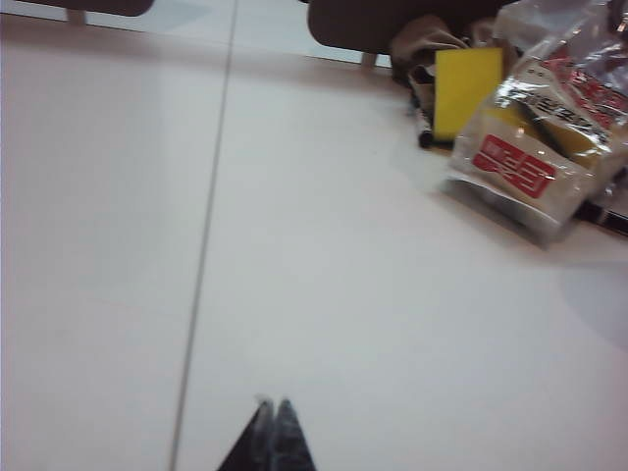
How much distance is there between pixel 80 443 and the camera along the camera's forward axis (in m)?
0.189

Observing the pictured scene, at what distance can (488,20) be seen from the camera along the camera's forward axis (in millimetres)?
591

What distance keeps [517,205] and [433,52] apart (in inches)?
11.20

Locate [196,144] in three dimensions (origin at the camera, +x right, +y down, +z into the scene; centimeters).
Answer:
(-11.0, -8.0, 40.2)

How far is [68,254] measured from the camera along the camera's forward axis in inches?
10.70

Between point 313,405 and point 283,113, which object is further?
point 283,113

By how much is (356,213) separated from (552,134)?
0.173 meters

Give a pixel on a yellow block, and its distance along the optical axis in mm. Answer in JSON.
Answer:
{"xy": [466, 88], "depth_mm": 480}

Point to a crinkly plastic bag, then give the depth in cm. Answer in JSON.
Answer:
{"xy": [540, 147], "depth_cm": 35.8}

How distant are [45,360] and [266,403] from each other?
0.108m

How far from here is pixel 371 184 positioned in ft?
1.318

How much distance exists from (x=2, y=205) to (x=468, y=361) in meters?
0.312

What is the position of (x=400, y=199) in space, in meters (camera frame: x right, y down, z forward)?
(0.071, -0.030, 0.391)

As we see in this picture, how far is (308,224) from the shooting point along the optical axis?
338mm

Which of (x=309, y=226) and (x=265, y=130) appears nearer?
(x=309, y=226)

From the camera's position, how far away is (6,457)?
17.9 cm

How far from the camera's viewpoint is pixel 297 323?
0.855 feet

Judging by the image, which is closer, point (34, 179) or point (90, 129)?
point (34, 179)

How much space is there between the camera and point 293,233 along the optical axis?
1.070 ft
